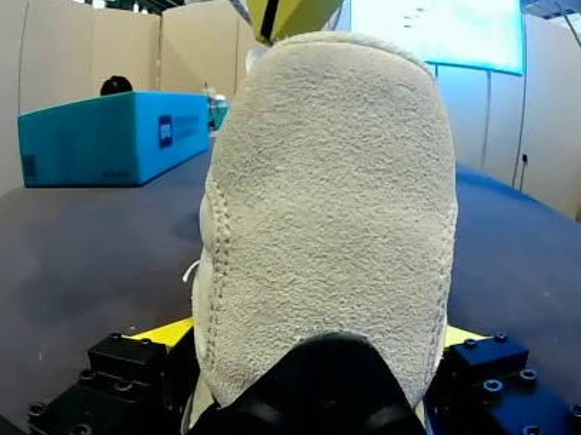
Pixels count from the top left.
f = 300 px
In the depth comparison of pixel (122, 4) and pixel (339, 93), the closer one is pixel (339, 93).
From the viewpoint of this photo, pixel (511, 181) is 195.8 centimeters away.
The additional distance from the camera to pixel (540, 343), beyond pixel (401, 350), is 4.2 centimeters.
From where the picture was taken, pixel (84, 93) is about 179.3 centimeters away.
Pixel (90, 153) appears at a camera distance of 39.3 centimeters.
